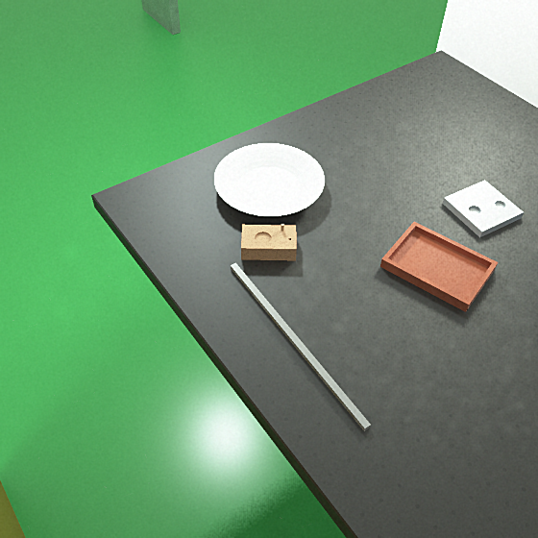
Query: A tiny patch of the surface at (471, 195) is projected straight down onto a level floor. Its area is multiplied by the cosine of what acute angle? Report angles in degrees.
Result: 0
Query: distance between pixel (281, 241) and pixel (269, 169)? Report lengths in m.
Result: 0.183
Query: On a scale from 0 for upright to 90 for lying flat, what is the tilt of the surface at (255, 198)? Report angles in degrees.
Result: 90
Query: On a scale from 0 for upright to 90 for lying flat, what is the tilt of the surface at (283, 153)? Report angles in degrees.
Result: 58
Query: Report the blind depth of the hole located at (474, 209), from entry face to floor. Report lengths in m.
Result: 0.006
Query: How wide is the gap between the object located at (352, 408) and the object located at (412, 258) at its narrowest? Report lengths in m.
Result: 0.172
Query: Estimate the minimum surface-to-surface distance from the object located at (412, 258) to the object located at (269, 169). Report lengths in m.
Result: 0.138
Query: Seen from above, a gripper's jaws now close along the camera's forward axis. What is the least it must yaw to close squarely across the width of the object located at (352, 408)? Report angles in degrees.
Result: 56
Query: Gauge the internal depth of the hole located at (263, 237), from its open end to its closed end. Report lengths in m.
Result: 0.003
